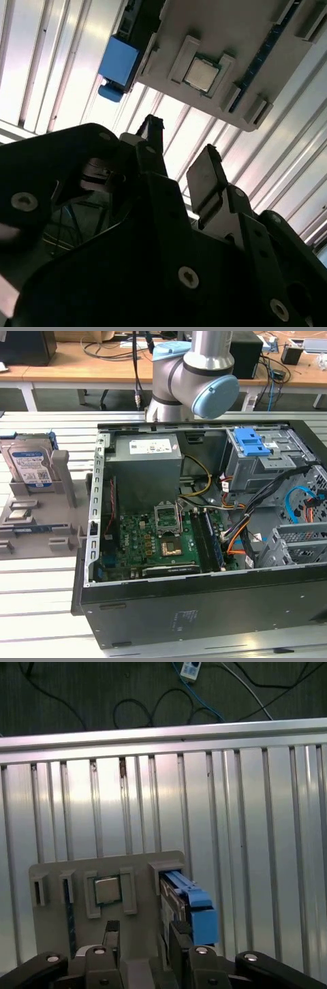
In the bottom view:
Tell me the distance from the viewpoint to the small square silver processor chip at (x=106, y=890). ~35.1 centimetres
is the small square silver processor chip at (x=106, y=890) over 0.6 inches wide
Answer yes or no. yes
